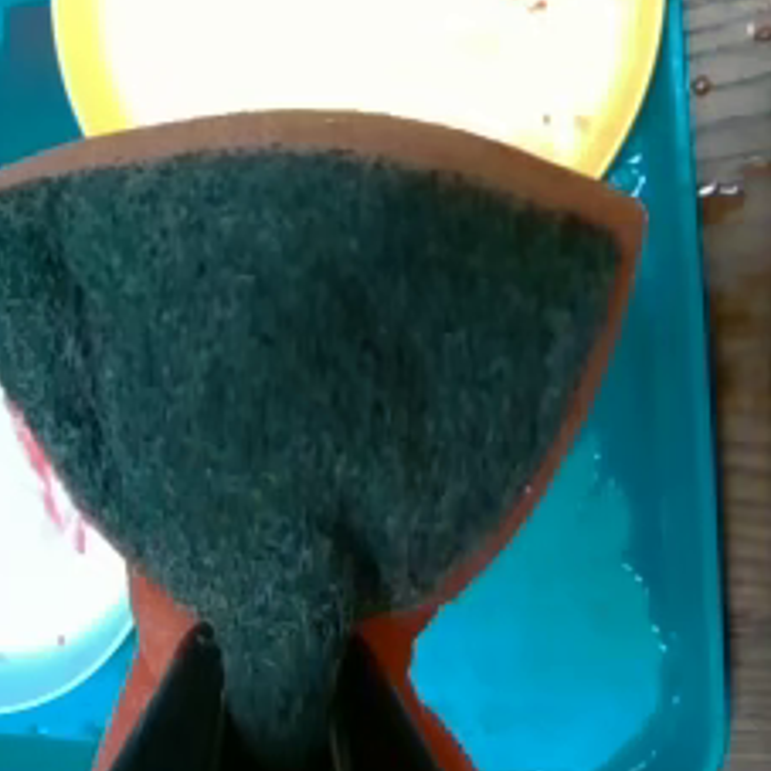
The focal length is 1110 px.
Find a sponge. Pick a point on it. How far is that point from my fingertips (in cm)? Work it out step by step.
Where the fingertips would meet: at (269, 692), depth ≈ 9.5 cm
Sponge: at (293, 307), depth ≈ 8.4 cm
Forward = object depth - fingertip depth = 8.4 - 9.5 = -1.1 cm
Right of the fingertips ≈ 0.2 cm
Down from the fingertips ≈ -3.3 cm
Distance = √(forward² + right² + down²) = √((-1.1)² + 0.2² + (-3.3)²) = 3.5 cm
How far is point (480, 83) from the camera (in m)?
0.338
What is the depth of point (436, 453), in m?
0.087
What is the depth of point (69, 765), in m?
0.411
